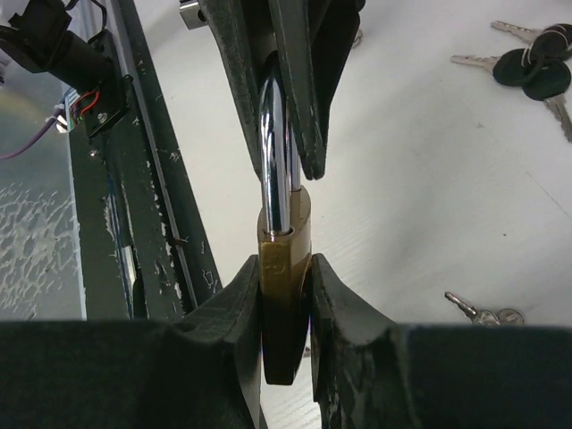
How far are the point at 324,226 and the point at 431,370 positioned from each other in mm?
245

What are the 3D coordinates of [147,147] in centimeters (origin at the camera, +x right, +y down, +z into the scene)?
(-16.9, -8.5, 41.5)

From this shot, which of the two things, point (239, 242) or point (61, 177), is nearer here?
point (239, 242)

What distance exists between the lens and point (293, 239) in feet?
0.34

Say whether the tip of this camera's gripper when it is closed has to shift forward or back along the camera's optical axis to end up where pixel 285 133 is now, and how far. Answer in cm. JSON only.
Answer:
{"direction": "back", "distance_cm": 4.9}

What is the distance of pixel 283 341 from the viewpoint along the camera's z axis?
0.11 m

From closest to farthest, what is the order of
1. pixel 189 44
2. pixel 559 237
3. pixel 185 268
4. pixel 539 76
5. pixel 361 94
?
pixel 559 237 < pixel 539 76 < pixel 361 94 < pixel 185 268 < pixel 189 44

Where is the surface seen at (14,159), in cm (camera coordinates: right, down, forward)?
(-44.4, -9.6, 55.9)

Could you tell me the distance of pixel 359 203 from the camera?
0.27 metres

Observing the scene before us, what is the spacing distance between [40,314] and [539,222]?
49.0 centimetres

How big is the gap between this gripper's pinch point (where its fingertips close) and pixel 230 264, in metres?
0.17

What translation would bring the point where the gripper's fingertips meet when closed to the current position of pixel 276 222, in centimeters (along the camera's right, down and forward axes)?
(-0.3, -1.7, -4.4)

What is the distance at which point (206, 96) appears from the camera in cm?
39.4

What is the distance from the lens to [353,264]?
25.6cm

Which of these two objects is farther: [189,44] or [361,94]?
[189,44]

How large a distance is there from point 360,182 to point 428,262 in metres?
0.08

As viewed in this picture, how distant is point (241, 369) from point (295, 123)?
66mm

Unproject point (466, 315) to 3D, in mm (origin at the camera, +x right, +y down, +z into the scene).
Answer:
(109, 59, 213)

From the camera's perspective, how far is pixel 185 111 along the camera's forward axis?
40.3 centimetres

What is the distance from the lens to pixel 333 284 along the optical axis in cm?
10.5

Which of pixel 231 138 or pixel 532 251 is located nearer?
pixel 532 251

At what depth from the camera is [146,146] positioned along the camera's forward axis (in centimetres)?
41.5

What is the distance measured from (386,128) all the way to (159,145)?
268mm

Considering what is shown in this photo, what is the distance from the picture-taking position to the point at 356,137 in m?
0.29

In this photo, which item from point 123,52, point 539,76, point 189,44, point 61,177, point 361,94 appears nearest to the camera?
point 539,76

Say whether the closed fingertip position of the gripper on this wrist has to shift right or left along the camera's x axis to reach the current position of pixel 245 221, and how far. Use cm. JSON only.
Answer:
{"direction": "left", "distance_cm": 3.9}

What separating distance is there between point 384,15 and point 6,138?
643 millimetres
